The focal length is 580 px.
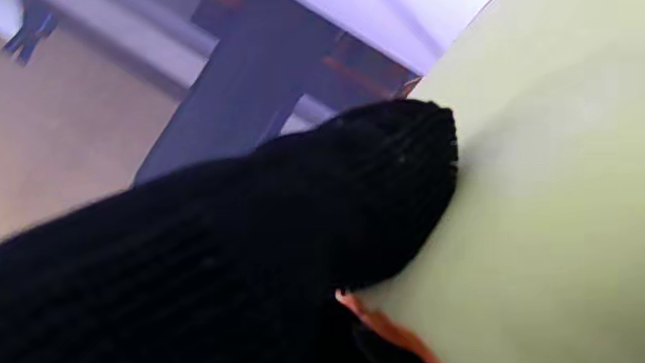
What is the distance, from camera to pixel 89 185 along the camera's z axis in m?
0.55

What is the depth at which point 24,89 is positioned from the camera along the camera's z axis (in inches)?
22.89

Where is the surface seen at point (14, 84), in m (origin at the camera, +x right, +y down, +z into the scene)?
(-0.268, -0.082, 0.585)

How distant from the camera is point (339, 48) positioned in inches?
19.65

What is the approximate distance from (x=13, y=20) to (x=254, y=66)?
0.765 feet

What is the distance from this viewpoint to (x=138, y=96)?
0.55 m

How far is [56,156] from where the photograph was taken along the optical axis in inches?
22.19

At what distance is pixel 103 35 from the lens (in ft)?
1.87

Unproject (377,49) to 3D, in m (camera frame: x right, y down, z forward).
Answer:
(0.047, -0.105, 0.481)

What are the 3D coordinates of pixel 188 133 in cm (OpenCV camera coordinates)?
(-11.0, -3.9, 53.3)

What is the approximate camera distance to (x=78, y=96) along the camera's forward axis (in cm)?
56.8

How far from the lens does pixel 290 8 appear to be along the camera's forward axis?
516 millimetres

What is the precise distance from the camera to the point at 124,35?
56.5 cm
